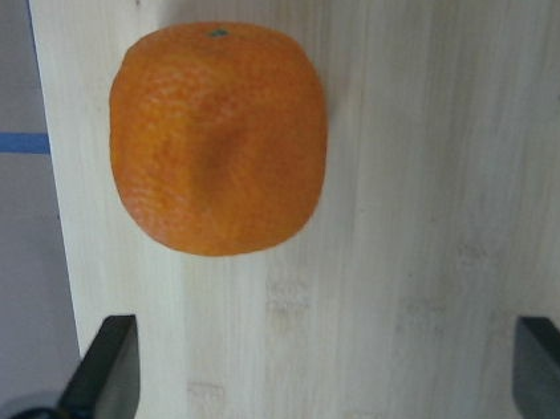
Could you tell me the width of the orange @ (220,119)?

2.6 inches

